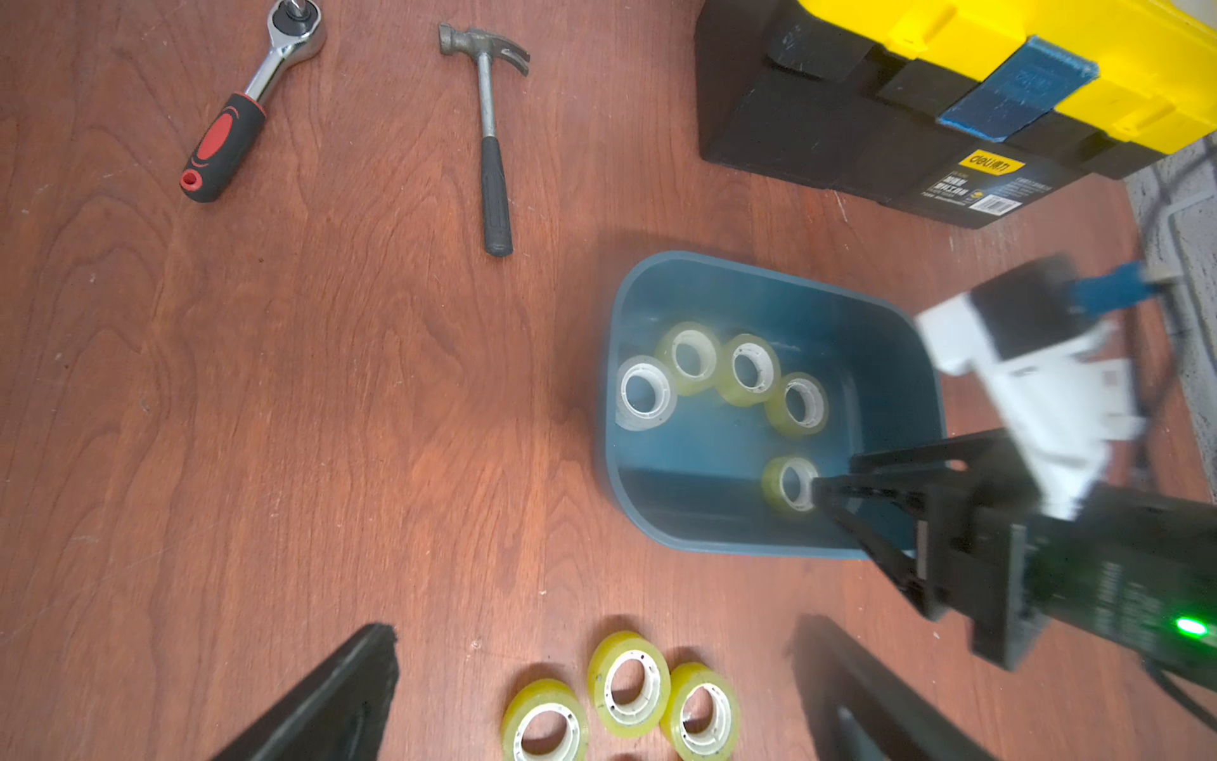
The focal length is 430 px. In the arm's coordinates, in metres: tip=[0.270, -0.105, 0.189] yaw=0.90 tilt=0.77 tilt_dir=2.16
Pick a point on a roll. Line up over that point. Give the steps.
Roll: pixel (631, 720)
Where the gripper would land: (517, 553)
Error right in the picture ≈ 0.068 m
Error up in the picture ≈ -0.086 m
Picture right, in the arm's axes = (cos(yaw), sin(yaw)) = (cos(0.90), sin(0.90)) = (0.622, 0.783)
Picture up, in the arm's axes = (-sin(yaw), cos(yaw)) = (-0.783, 0.622)
Move = error right * picture right + error up * picture up = 0.068 * (0.622, 0.783) + (-0.086) * (-0.783, 0.622) = (0.110, 0.000) m
New position = tip + move = (0.270, -0.105) + (0.110, 0.000) = (0.380, -0.105) m
Length of the move = sqrt(0.110^2 + 0.000^2) = 0.110 m
Lined up already (within 0.02 m)? 0.110 >= 0.02, so no
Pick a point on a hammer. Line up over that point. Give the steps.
Hammer: pixel (483, 45)
Where the gripper would land: (517, 553)
Error right in the picture ≈ -0.043 m
Error up in the picture ≈ 0.339 m
Picture right, in the arm's axes = (cos(yaw), sin(yaw)) = (cos(0.90), sin(0.90)) = (0.622, 0.783)
Picture up, in the arm's axes = (-sin(yaw), cos(yaw)) = (-0.783, 0.622)
Move = error right * picture right + error up * picture up = -0.043 * (0.622, 0.783) + 0.339 * (-0.783, 0.622) = (-0.292, 0.177) m
New position = tip + move = (0.270, -0.105) + (-0.292, 0.177) = (-0.022, 0.072) m
Length of the move = sqrt((-0.292)^2 + 0.177^2) = 0.341 m
Lined up already (within 0.02 m)? 0.341 >= 0.02, so no
